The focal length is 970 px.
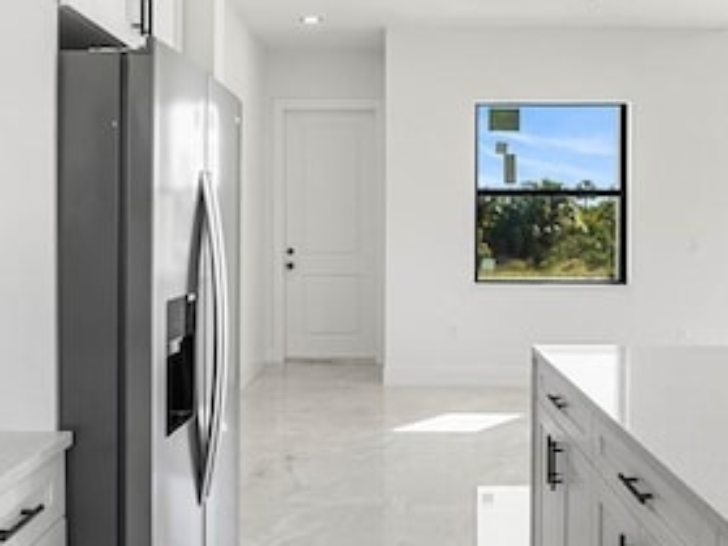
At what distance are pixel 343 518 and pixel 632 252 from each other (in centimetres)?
395

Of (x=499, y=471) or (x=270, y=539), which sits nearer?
(x=270, y=539)

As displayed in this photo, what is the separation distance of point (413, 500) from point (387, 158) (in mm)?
3404

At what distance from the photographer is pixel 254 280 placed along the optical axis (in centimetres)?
769

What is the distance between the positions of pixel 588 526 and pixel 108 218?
4.56ft

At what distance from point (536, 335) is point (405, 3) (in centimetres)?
266

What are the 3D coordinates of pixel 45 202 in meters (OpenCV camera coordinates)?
(-0.64, -0.14, 1.94)

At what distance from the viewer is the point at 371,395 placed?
22.4ft

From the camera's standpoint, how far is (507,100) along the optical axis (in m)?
7.21

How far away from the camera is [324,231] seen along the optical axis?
815cm

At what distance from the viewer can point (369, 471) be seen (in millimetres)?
4856

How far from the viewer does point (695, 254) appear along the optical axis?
7216mm

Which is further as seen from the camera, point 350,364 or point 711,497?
point 350,364

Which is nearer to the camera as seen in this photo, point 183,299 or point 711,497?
point 711,497

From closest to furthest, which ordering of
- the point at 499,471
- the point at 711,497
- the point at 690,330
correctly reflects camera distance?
the point at 711,497 < the point at 499,471 < the point at 690,330

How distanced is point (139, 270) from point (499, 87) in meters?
5.63

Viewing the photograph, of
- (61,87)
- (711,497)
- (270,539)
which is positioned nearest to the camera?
(711,497)

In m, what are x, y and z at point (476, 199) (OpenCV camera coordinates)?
(0.85, -0.56, 7.30)

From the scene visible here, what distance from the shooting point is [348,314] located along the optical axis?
8256 millimetres

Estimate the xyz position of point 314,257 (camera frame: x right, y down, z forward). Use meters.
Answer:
(-0.42, -0.14, 8.19)

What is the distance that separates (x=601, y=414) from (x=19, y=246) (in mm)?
1318

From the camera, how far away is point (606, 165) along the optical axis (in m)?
7.35

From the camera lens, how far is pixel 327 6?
21.2 ft
